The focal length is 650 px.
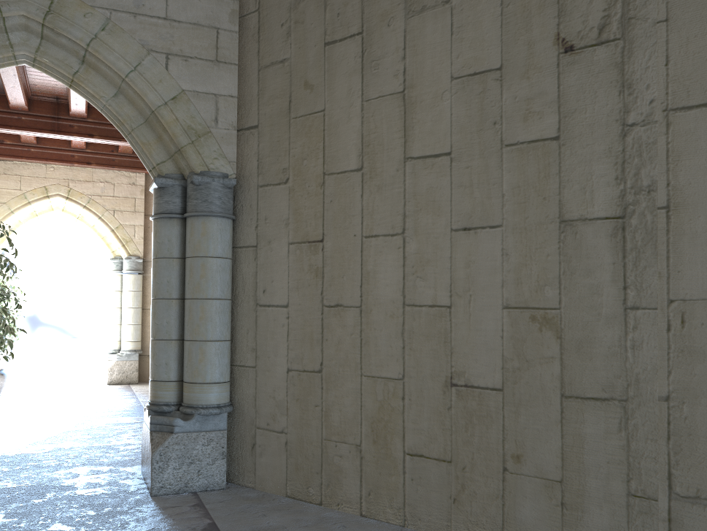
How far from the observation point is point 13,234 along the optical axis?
8.59 meters

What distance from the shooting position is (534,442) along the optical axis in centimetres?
257

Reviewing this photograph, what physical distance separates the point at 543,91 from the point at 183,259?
6.99ft

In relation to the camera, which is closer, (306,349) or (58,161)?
(306,349)

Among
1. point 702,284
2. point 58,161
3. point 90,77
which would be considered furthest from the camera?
point 58,161

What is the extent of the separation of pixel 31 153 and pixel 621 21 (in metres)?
7.93

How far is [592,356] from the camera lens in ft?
8.04

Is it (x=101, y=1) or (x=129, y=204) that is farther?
(x=129, y=204)

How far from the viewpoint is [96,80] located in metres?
3.60

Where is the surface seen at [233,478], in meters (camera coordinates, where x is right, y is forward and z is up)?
(-0.69, 3.66, -1.22)

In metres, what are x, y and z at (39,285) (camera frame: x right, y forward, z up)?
(-4.95, 10.18, -0.32)

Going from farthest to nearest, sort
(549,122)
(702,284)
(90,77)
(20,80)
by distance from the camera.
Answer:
(20,80)
(90,77)
(549,122)
(702,284)

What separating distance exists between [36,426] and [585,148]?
498 centimetres

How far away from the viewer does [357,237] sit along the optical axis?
3208mm

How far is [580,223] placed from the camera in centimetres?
252

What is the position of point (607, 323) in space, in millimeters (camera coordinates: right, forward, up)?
(957, 2426, -218)

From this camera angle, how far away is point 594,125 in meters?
2.52

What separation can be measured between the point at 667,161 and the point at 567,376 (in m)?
0.87

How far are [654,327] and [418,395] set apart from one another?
1060 mm

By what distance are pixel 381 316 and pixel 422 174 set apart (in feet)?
2.27

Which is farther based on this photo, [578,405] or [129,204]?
[129,204]

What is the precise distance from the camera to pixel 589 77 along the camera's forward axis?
2541 millimetres

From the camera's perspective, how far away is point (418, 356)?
294 centimetres
